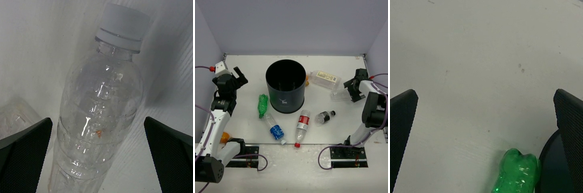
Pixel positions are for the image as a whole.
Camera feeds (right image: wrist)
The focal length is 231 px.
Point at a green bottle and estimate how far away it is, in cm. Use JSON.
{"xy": [515, 181], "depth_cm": 32.1}
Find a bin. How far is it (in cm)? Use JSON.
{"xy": [547, 184], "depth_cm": 34.3}
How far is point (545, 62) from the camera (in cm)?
46.3
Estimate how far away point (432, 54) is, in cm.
40.4
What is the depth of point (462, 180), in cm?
34.5
